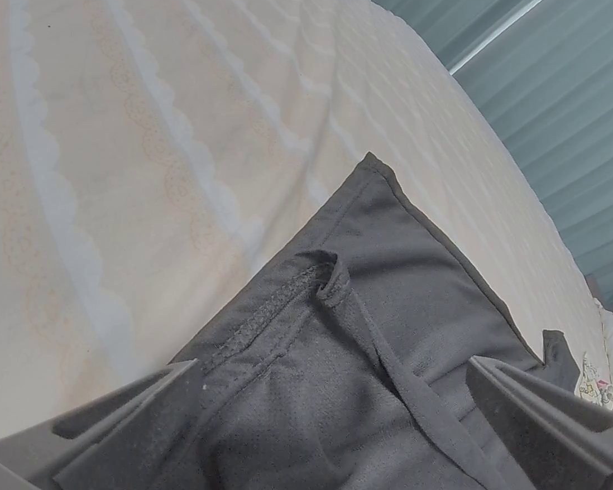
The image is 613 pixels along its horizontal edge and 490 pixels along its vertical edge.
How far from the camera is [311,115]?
0.234 meters

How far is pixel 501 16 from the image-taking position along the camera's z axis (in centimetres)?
95.5

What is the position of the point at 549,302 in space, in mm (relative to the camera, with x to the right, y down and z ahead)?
(481, 124, 460)

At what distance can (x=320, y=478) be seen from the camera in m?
0.108

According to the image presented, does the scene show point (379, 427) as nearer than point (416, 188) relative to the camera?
Yes

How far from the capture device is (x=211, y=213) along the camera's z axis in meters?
0.148

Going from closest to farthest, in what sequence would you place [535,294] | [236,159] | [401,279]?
[236,159]
[401,279]
[535,294]

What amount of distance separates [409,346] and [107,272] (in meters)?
0.172

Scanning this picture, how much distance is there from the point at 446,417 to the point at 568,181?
163.4cm

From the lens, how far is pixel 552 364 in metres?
0.315

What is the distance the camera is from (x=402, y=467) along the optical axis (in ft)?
0.435

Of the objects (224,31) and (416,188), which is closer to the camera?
(224,31)

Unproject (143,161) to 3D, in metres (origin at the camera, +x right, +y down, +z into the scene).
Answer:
(-0.085, -0.042, 0.136)

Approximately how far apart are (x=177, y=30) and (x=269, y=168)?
0.484ft

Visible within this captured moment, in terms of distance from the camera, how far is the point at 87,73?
0.429ft

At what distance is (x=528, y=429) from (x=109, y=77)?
0.792 ft

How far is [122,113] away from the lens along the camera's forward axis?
13.8 cm

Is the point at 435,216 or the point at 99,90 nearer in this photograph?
the point at 99,90

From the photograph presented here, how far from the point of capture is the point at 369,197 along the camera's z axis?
222 millimetres

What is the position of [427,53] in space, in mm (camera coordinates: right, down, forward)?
(450, -722, 897)

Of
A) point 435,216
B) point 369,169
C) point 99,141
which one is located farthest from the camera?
point 435,216

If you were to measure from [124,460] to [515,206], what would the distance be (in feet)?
2.539

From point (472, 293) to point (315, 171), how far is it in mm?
196
